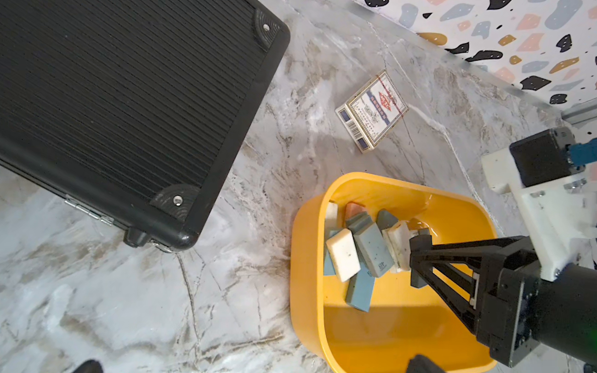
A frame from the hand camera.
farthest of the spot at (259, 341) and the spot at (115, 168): spot at (259, 341)
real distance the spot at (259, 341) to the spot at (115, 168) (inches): 7
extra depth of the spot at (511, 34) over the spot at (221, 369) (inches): 11
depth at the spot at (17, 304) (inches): 7
